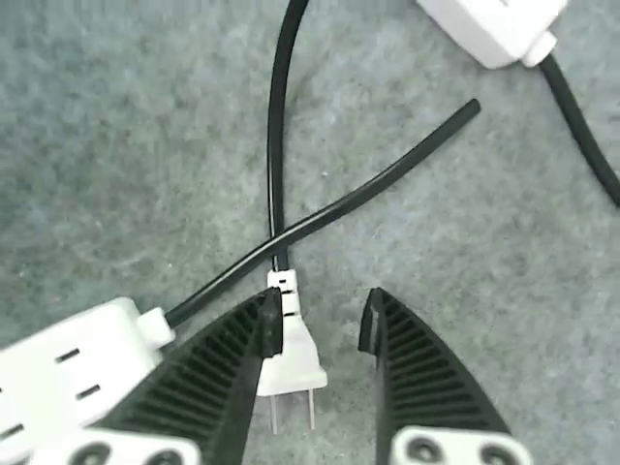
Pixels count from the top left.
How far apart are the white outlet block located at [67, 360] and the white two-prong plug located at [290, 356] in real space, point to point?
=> 6.7 centimeters
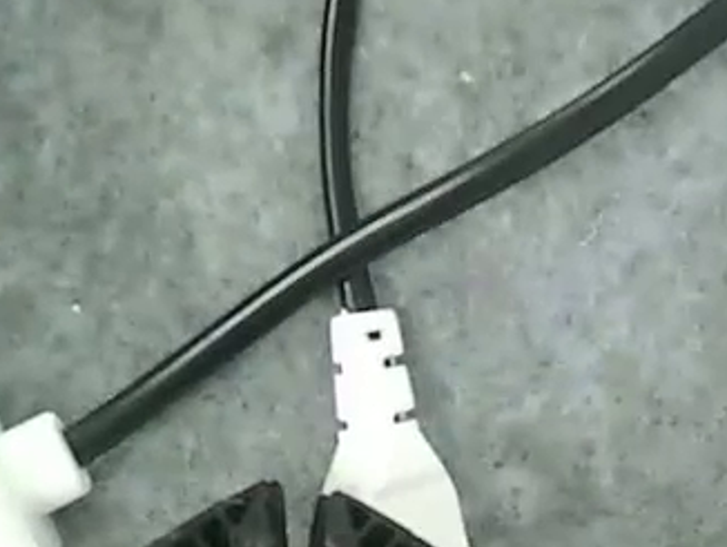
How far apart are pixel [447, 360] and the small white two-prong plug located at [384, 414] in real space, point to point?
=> 1.4 centimeters
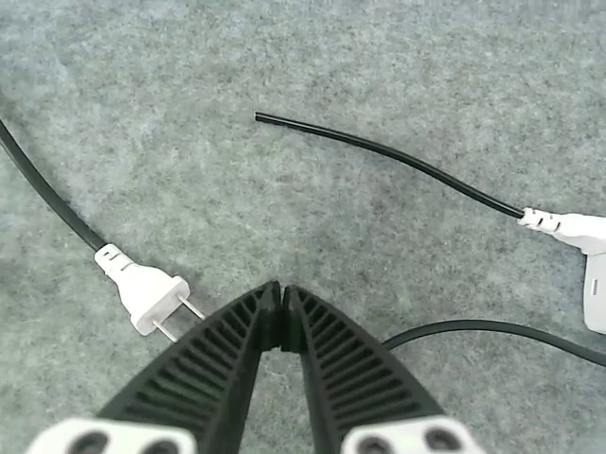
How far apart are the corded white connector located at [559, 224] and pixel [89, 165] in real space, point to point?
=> 20.9 centimeters
